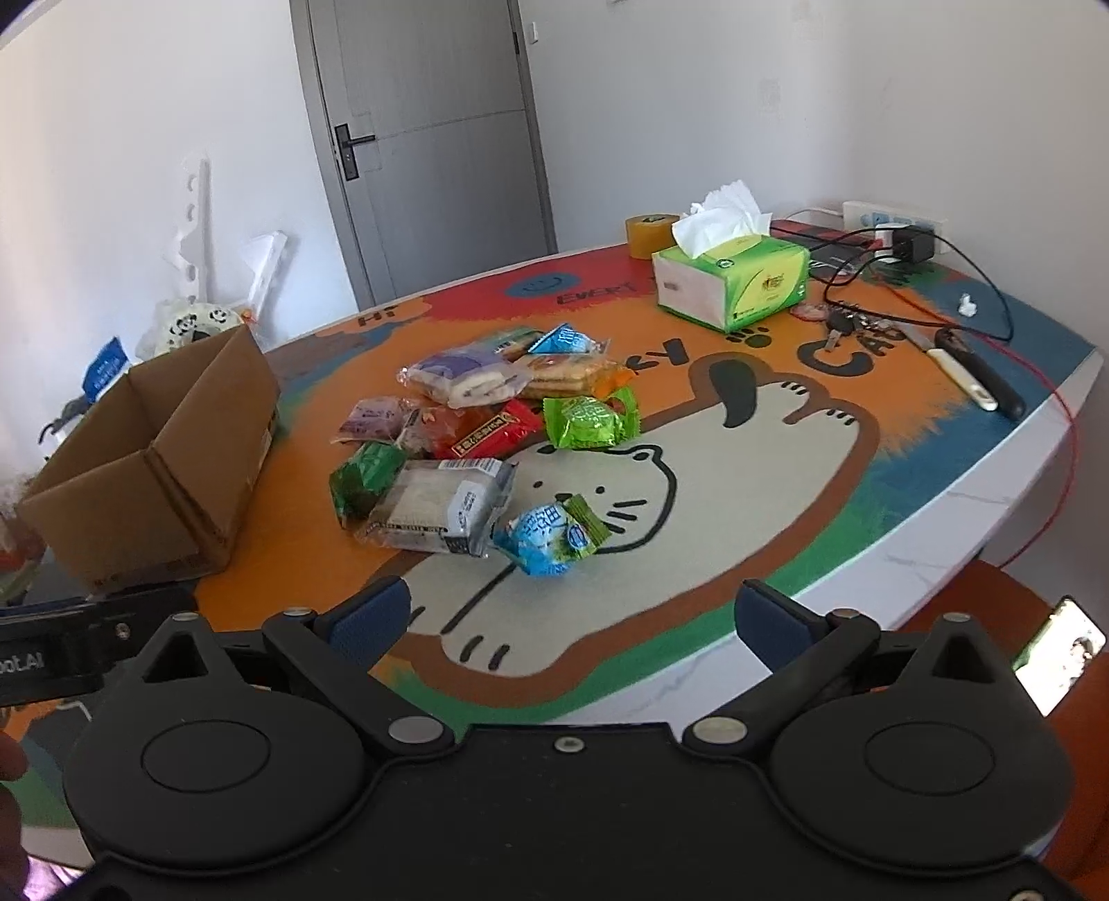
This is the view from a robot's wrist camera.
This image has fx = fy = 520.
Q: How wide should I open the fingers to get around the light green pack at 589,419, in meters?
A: 0.03 meters
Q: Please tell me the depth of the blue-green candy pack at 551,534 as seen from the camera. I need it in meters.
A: 0.24 meters
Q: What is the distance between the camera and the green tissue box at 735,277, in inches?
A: 16 inches
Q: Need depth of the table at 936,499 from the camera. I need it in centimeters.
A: 25 centimeters
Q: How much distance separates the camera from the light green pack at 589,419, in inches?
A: 12 inches
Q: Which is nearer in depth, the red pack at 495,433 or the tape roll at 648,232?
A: the red pack
